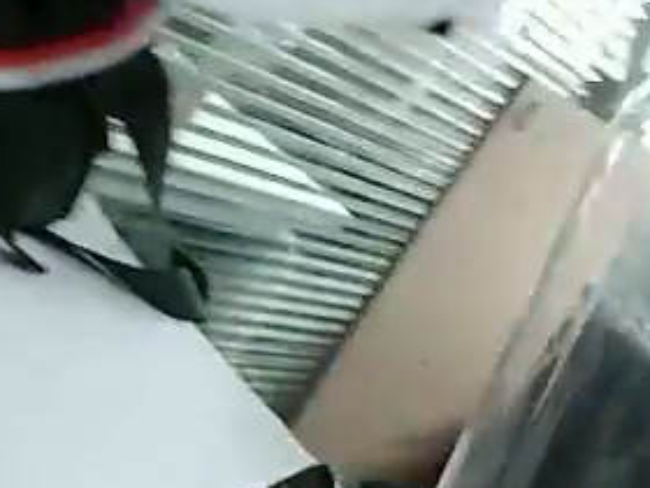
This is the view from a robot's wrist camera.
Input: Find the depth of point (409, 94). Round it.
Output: 109 cm
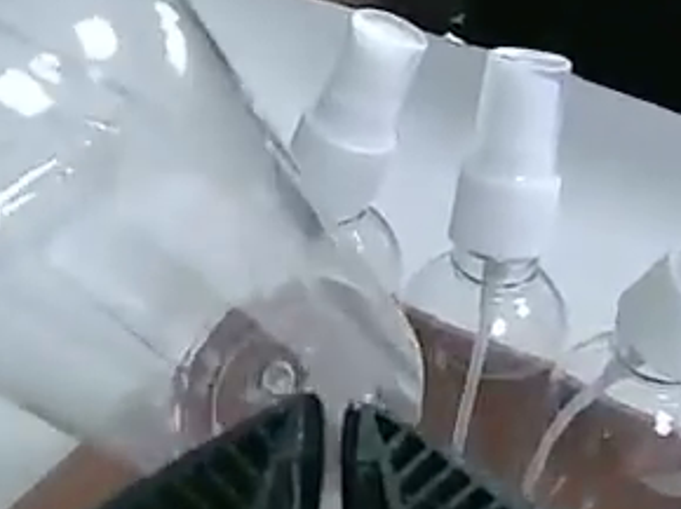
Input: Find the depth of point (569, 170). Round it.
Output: 45 cm
